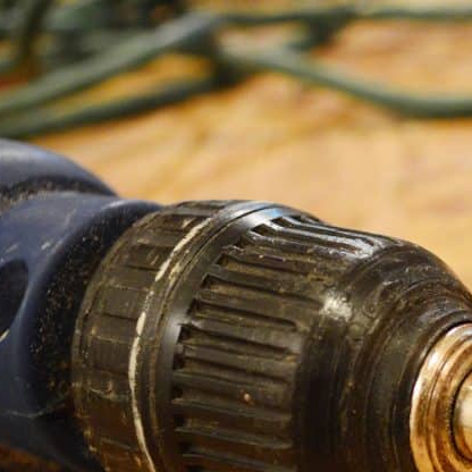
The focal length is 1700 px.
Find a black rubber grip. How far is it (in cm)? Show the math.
Pixel: (261, 365)
Opposite edges: (79, 327), (407, 396)
Apparent size = √((407 − 79)² + (396 − 327)²) = 335 px
True size ≈ 4.3 cm
Distance = focal length × true size / apparent size = 1700 × 4.3 / 335 = 21.8 cm
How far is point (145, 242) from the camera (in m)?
0.231
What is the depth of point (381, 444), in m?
0.212
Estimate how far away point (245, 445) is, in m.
0.216
